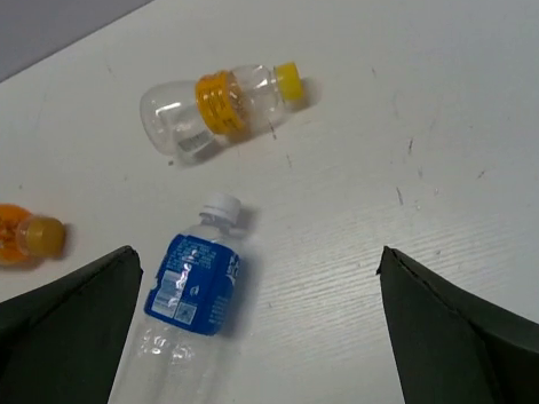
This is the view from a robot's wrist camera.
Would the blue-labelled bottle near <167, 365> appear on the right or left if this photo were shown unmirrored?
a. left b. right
a

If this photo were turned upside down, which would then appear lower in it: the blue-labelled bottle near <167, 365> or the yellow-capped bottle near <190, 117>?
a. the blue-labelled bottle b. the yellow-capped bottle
b

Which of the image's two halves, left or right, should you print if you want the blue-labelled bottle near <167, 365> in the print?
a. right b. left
b

